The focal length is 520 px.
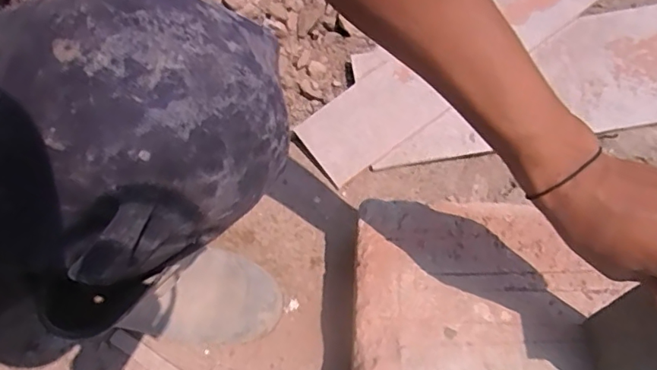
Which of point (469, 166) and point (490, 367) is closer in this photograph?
point (490, 367)

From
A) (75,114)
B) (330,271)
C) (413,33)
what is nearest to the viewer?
(75,114)

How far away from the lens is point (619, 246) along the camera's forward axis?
1.015 feet

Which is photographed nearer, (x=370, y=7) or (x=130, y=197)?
(x=130, y=197)

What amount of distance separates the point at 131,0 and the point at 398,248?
1.238ft

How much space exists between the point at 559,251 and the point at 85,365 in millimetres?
507

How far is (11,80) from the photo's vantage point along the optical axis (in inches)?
7.52

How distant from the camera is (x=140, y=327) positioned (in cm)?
53.6

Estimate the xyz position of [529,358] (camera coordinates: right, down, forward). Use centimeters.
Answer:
(17.9, 15.5, 46.1)

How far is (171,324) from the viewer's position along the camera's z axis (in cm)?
53.6

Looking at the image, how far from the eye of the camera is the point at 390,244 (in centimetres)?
52.2

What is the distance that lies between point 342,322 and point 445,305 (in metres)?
0.14

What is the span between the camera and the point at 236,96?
0.690 feet

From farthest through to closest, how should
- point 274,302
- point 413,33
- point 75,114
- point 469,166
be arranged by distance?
1. point 469,166
2. point 274,302
3. point 413,33
4. point 75,114

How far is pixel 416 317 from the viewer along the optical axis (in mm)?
481

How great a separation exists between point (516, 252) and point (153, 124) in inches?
16.80

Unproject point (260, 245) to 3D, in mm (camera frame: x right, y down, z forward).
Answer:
(-84, 74, 635)

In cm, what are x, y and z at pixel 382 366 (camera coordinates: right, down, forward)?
(4.8, 16.1, 45.8)

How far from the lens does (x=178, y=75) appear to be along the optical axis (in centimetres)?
19.2

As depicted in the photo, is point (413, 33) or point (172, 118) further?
point (413, 33)

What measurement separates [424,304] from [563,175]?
215 millimetres

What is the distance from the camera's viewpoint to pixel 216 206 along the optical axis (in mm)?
219

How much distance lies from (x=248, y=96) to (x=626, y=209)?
0.772 ft
